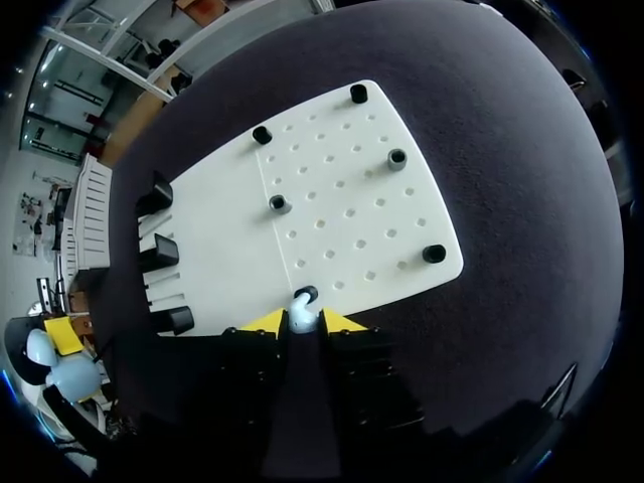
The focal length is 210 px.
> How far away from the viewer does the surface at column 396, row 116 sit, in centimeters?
about 13cm
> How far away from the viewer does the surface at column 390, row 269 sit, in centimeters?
about 12cm
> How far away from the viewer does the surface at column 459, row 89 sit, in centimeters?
about 12cm
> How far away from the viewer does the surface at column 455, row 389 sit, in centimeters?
about 10cm
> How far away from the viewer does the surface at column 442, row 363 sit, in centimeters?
about 11cm
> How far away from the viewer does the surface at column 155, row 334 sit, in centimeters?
about 19cm
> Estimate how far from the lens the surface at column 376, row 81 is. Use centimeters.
about 14cm
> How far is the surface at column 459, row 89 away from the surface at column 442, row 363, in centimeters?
about 22cm
